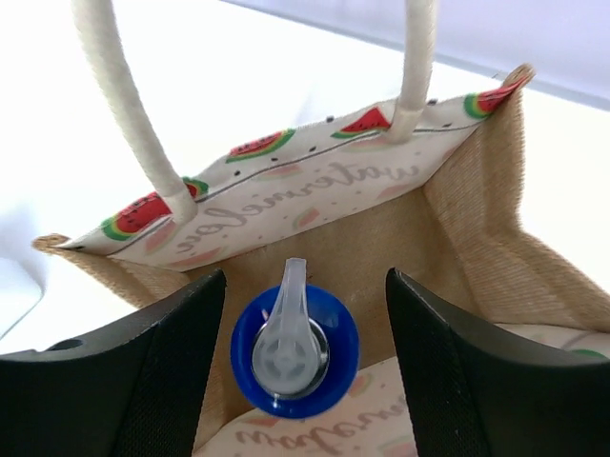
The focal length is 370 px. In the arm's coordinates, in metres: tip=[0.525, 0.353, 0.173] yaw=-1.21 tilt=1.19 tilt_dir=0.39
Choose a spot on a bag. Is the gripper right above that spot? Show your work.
Bag: pixel (405, 183)
Where the gripper would land: (320, 307)
Error right in the picture ~ 0.059 m
Error up in the picture ~ 0.075 m
Picture right, in the arm's axes = (cos(yaw), sin(yaw)) = (cos(-1.21), sin(-1.21)) = (0.353, -0.936)
Picture up, in the arm's axes = (-sin(yaw), cos(yaw)) = (0.936, 0.353)
Move = error right * picture right + error up * picture up = 0.059 * (0.353, -0.936) + 0.075 * (0.936, 0.353) = (0.091, -0.029) m
Goal = tip + move = (0.525, 0.353) + (0.091, -0.029) = (0.616, 0.324) m
Length of the move = sqrt(0.091**2 + (-0.029)**2) = 0.096 m
Lined up (within 0.02 m)? 0.096 >= 0.02, so no
